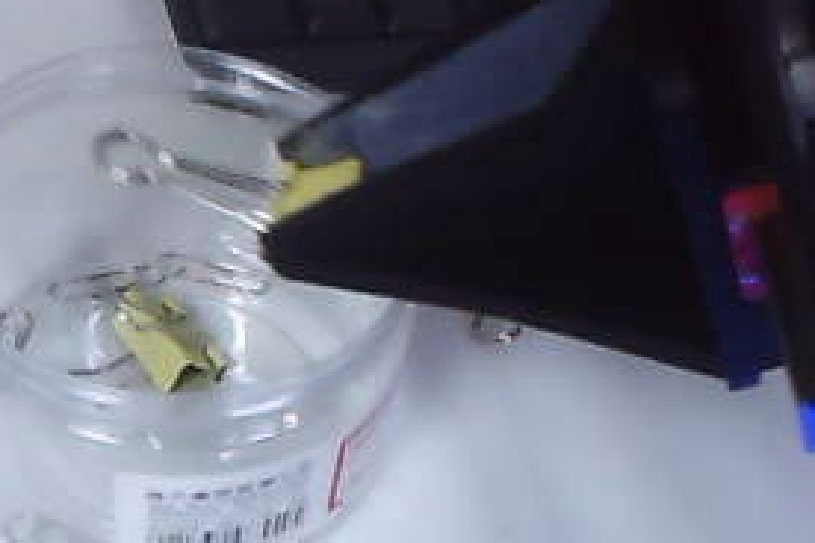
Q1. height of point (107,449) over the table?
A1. 51 millimetres

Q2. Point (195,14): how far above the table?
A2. 18 millimetres

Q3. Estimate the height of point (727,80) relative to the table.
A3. 149 millimetres

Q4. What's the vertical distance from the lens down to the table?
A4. 260 millimetres

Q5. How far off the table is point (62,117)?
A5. 54 millimetres

